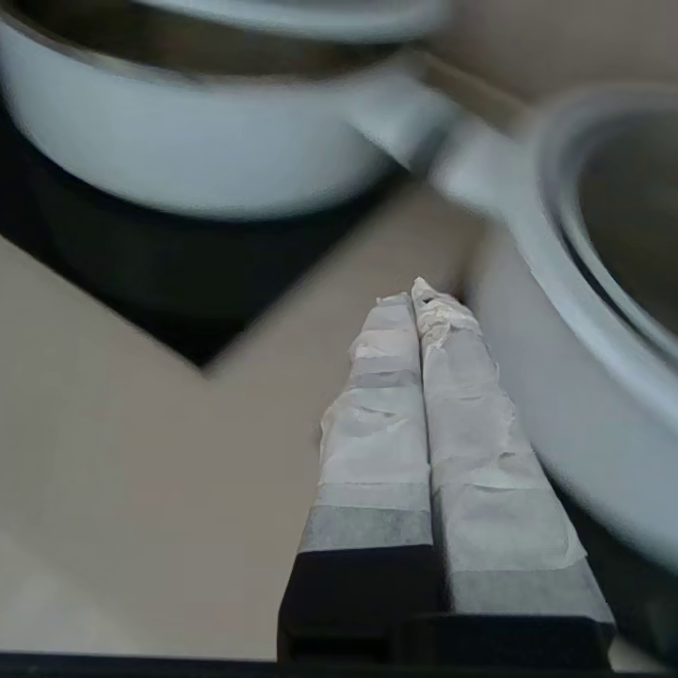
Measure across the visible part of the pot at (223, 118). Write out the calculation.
True size ≈ 25.5 cm
Edges: (2, 82), (372, 143)
Size in the image = √((372 - 2)² + (143 - 82)²) = 375 px
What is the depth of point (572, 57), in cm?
54.2
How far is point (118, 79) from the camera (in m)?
0.340
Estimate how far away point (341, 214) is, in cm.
44.6
